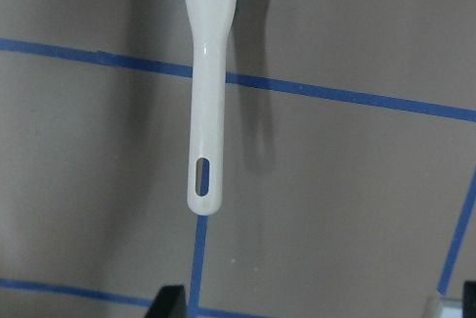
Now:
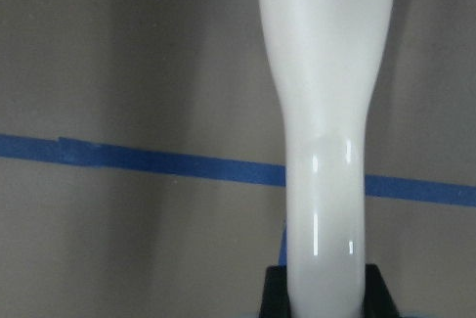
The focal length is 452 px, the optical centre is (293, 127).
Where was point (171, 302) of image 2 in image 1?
[153, 143]
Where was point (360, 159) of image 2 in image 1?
[222, 54]
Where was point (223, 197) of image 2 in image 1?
[178, 85]
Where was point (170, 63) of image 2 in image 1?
[150, 14]
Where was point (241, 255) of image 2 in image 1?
[189, 118]
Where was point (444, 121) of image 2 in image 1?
[291, 48]
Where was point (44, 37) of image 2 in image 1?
[91, 0]
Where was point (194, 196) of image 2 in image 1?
[163, 84]
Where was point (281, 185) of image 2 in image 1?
hidden
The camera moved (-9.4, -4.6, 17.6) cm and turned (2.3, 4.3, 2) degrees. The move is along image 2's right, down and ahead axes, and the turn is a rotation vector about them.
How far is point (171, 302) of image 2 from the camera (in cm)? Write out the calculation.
In image 1: (153, 143)
Lens distortion: small
Corrected for the turn = (153, 143) rotated by (-2.3, -4.3, -2) degrees = (115, 168)
Parallax in y = 168 - 302 = -134 px
Pixels from centre = 168 - 127 = 41 px
Depth = (focal length · move down - pixels from centre · move ahead) / parallax = (452 · (-4.6) - 41 · 17.6) / (-134) = (-2079.2 - 721.6) / (-134) = -2800.8 / (-134) = 20.9 cm
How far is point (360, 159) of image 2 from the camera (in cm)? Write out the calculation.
In image 1: (222, 54)
Lens distortion: small
Corrected for the turn = (222, 54) rotated by (-2.3, -4.3, -2) degrees = (185, 75)
Parallax in x = 185 - 360 = -175 px
Pixels from centre = 185 - 293 = -108 px
Depth = (focal length · move right - pixels from centre · move ahead) / parallax = (452 · (-9.4) - (-108) · 17.6) / (-175) = (-4248.8 - (-1900.8)) / (-175) = -2348 / (-175) = 13.4 cm
